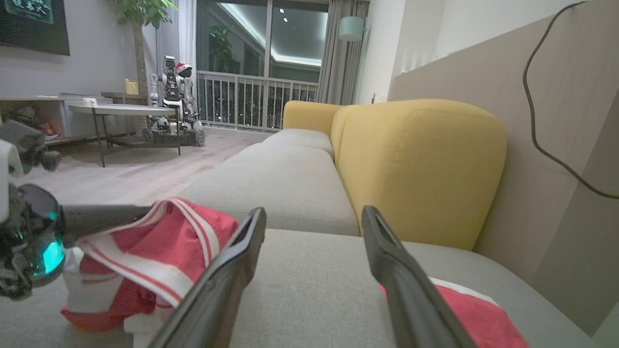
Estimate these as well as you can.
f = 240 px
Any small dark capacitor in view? no
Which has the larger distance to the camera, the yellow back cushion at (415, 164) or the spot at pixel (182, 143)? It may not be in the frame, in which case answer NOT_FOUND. spot at pixel (182, 143)
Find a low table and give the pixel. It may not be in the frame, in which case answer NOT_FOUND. (121, 111)
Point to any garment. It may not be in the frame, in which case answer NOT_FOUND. (159, 242)
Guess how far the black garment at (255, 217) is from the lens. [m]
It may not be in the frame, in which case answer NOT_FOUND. NOT_FOUND
